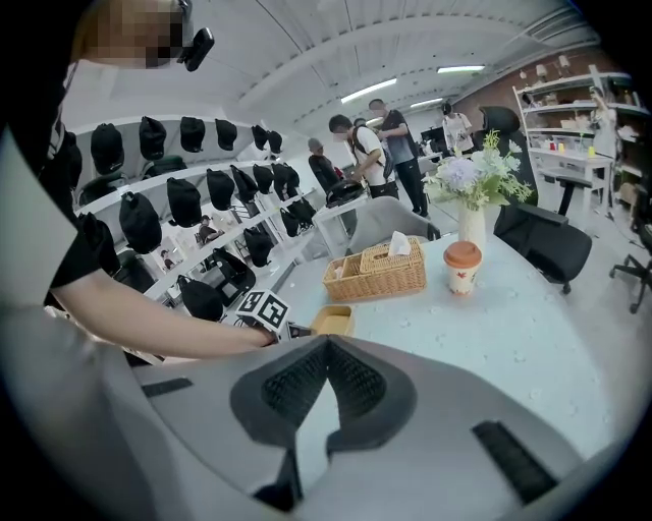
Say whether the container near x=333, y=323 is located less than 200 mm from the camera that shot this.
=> No
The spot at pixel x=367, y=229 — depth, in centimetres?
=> Its depth is about 94.8 cm.
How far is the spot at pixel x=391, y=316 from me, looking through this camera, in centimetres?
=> The spot at pixel x=391, y=316 sits about 36.7 cm away.
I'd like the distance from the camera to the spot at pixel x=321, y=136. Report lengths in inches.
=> That's 158.9 in.
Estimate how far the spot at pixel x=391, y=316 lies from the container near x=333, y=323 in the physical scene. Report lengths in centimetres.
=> It's about 16.4 cm.
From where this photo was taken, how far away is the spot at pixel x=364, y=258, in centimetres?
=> I'd say 47.1 cm.
